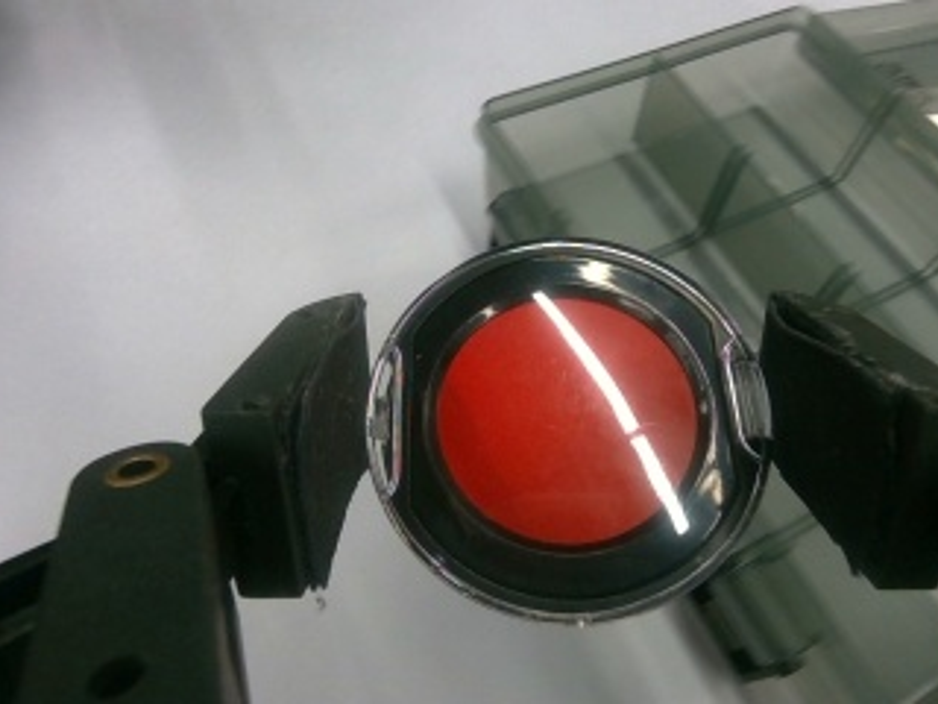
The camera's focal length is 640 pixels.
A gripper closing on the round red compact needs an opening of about 2.1 inches.
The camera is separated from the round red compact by 3.4 inches.
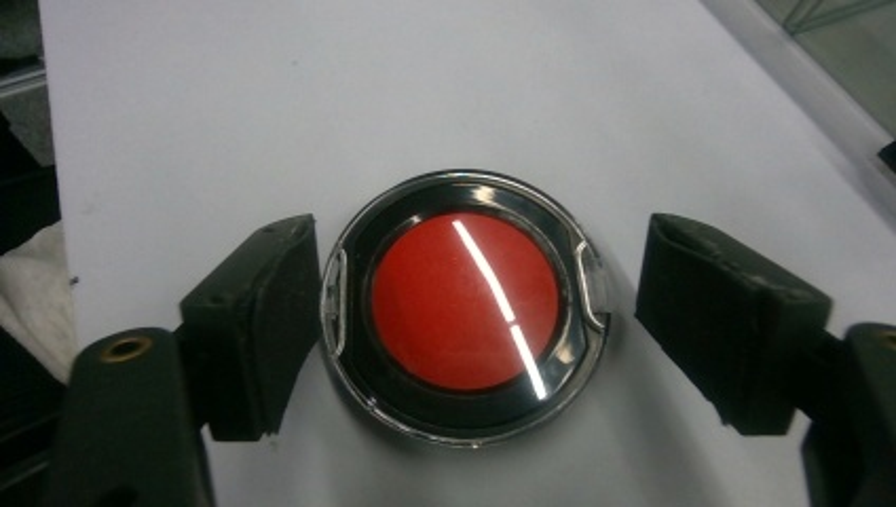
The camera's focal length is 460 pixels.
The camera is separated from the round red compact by 3.8 inches.
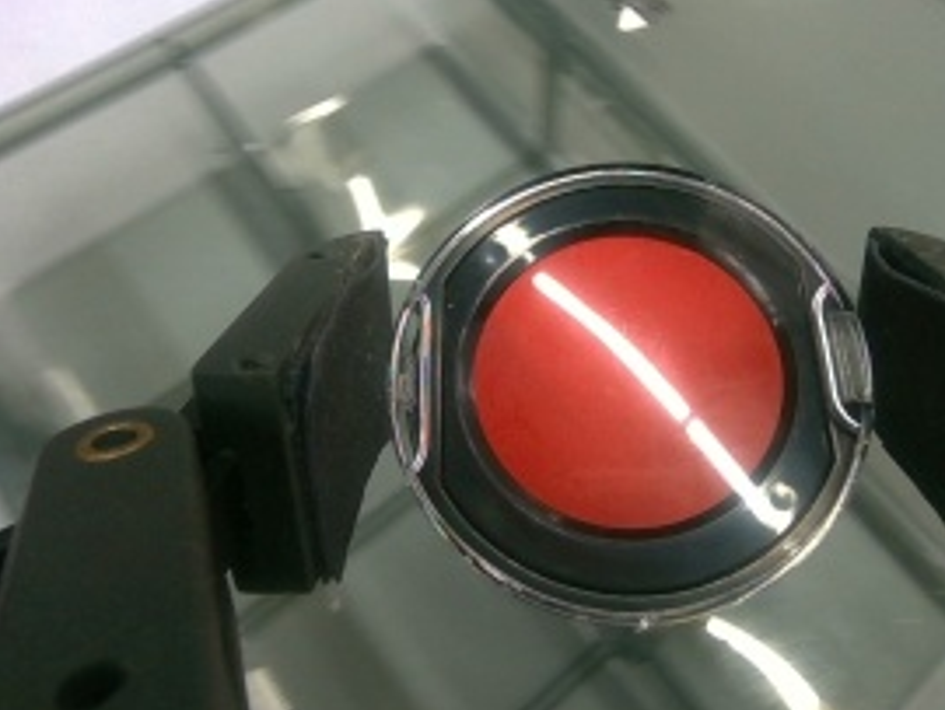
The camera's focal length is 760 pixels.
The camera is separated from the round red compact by 3.4 inches.
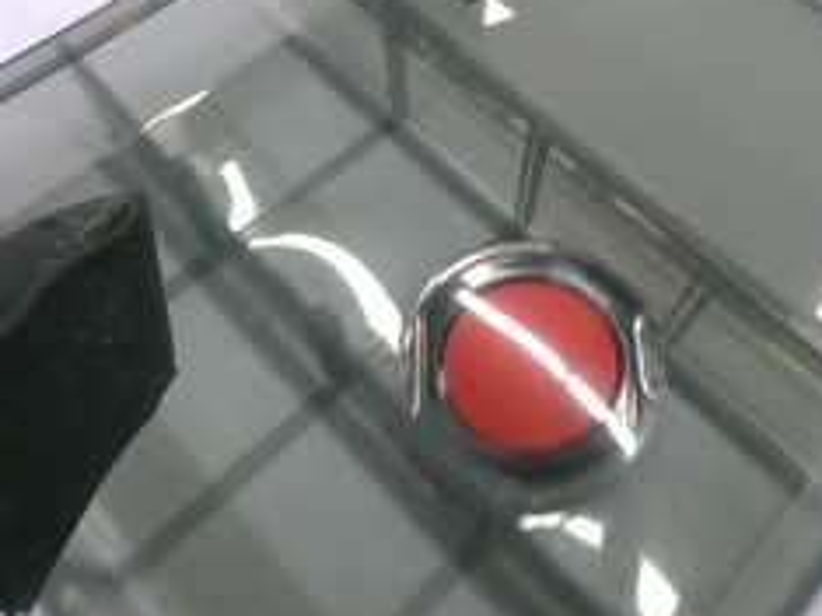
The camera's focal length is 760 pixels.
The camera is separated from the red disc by 7.0 inches.
